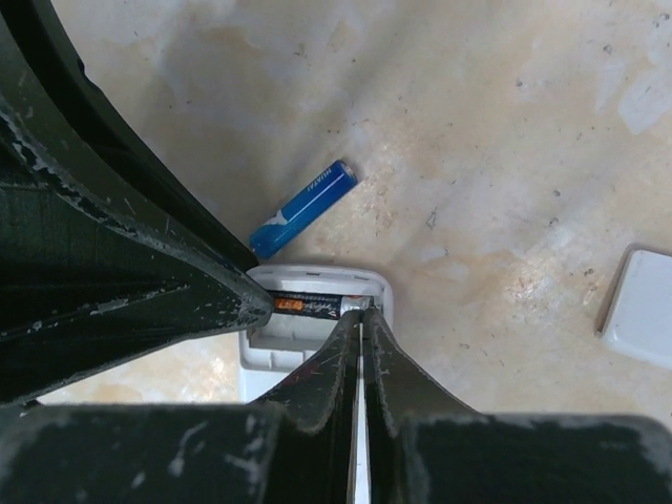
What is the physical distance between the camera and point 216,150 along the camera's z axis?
0.16 meters

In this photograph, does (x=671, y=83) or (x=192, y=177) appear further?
(x=192, y=177)

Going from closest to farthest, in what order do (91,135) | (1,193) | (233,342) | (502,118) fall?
(1,193) < (91,135) < (502,118) < (233,342)

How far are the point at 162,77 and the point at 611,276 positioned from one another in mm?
165

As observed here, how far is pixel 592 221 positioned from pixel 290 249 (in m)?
0.10

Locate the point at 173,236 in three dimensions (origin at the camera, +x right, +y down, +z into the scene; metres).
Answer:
(-0.039, -0.004, 0.113)

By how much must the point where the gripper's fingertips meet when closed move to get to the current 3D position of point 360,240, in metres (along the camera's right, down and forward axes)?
(0.000, -0.025, 0.010)

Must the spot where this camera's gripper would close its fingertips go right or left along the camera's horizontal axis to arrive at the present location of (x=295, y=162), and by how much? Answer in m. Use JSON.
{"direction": "left", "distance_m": 0.022}

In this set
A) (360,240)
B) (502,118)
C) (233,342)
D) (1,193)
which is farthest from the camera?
(233,342)

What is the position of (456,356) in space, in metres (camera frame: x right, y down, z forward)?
(0.043, 0.038, 0.160)

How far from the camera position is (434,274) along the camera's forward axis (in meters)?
0.15

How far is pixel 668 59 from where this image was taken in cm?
12.2

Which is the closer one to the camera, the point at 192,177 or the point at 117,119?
the point at 117,119

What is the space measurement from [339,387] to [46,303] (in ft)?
0.24

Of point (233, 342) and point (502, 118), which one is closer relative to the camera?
point (502, 118)

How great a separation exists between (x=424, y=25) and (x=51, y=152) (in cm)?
10.7

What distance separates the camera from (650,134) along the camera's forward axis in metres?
0.13

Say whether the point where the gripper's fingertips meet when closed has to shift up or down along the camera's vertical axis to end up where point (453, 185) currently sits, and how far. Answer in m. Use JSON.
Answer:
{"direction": "up", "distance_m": 0.043}

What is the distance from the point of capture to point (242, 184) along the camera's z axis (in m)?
0.16

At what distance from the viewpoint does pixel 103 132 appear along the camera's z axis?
115 mm

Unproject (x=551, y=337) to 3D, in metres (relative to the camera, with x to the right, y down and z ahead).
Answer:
(0.075, 0.030, 0.150)

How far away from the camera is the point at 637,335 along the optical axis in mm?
137

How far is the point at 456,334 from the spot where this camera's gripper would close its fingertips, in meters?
0.04

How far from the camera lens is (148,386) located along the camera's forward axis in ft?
0.65

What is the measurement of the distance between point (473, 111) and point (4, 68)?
0.12 meters

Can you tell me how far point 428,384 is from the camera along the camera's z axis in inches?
3.36

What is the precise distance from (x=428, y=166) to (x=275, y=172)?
5.3 centimetres
